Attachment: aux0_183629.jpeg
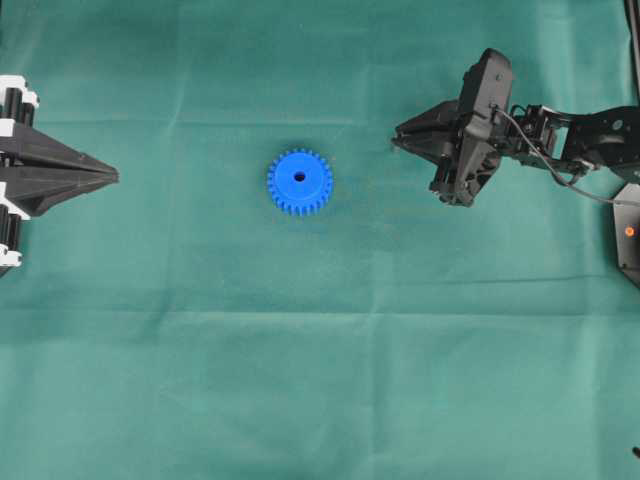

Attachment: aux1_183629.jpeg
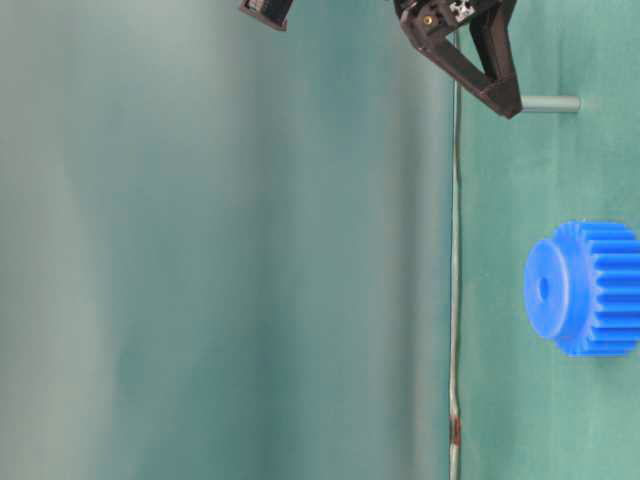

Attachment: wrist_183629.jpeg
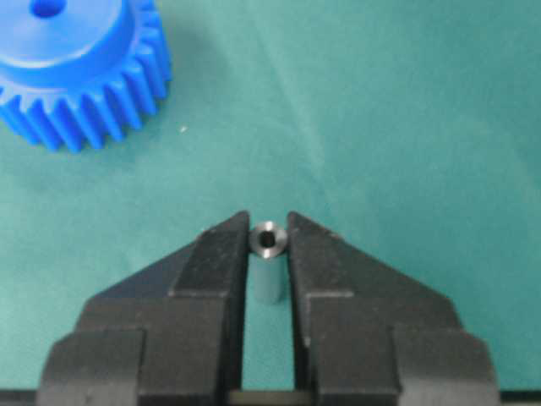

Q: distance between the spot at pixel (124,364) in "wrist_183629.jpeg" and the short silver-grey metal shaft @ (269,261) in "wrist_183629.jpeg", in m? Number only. 0.071
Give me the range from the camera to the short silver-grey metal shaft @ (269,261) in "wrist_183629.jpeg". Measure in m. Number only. 0.146
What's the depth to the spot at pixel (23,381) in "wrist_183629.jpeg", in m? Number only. 0.192
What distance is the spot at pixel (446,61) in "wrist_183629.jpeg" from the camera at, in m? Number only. 0.248
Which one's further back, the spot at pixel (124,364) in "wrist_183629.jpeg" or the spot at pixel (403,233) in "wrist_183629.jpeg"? spot at pixel (403,233) in "wrist_183629.jpeg"
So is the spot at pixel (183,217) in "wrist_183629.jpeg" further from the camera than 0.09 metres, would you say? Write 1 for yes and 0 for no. 1
